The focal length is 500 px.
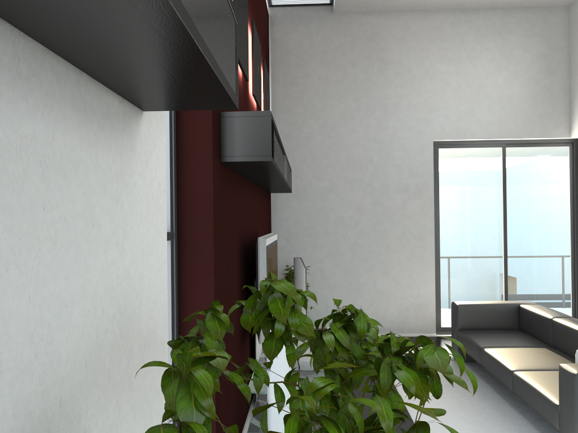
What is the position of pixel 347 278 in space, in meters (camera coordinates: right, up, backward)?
(0.81, -0.86, -6.94)

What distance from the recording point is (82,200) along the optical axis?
1.16 metres

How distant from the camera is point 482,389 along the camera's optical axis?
471cm

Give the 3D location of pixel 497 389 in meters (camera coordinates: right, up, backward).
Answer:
(1.95, -1.63, -4.69)

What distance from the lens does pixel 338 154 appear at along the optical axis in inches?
274

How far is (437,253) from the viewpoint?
699cm

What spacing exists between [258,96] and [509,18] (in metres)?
4.19

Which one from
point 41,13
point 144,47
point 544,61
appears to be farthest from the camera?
point 544,61

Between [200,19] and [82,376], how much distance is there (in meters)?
0.83

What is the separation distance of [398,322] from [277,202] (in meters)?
2.34

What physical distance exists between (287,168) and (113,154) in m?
4.05

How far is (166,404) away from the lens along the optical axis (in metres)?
0.78

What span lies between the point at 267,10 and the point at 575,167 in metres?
4.74

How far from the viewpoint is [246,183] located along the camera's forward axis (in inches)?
166

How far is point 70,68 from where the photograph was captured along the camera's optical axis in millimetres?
1107

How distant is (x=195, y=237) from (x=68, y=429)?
5.59 feet

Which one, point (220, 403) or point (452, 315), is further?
point (452, 315)

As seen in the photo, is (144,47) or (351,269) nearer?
(144,47)

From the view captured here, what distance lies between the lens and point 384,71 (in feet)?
22.7

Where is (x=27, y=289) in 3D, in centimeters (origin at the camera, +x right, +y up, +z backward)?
(-48, -14, -93)

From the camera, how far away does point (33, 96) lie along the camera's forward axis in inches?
37.6

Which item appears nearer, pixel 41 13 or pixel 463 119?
pixel 41 13

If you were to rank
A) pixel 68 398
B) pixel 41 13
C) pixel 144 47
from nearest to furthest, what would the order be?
pixel 41 13 < pixel 144 47 < pixel 68 398
